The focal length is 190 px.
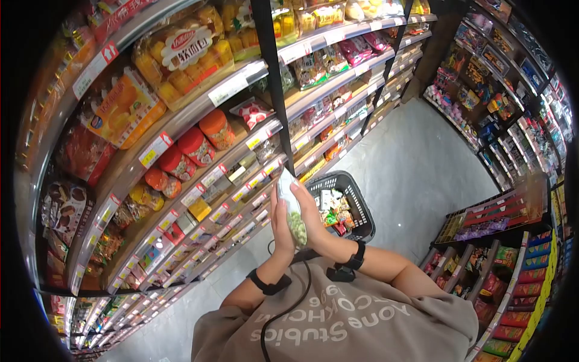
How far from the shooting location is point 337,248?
1.205ft

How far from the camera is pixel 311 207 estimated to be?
37.6 centimetres

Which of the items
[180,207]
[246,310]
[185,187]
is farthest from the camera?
[180,207]

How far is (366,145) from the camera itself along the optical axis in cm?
183.9

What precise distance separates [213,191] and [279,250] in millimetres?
526

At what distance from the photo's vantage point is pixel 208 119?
473 mm

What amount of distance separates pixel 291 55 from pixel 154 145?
1.350 feet

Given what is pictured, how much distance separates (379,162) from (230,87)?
1719 millimetres

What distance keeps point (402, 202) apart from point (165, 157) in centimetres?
185.4

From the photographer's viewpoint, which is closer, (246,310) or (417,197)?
(246,310)

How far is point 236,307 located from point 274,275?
125 mm

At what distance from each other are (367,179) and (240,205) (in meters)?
1.240

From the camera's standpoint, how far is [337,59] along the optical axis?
0.645 metres

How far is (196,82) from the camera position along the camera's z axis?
0.318 m

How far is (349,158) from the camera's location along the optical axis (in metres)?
1.755

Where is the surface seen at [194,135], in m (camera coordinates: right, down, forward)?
(-0.299, -0.144, 0.471)

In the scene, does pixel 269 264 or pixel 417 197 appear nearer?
pixel 269 264

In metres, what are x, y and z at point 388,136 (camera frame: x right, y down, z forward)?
(1.031, -0.539, 1.865)

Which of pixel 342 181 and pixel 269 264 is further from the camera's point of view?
pixel 342 181

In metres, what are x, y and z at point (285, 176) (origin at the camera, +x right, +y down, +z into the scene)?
(-0.023, -0.017, 0.396)

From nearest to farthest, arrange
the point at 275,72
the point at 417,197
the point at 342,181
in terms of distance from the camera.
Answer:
1. the point at 275,72
2. the point at 342,181
3. the point at 417,197

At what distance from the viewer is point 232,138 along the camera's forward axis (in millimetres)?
570

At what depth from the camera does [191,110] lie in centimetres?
35.0
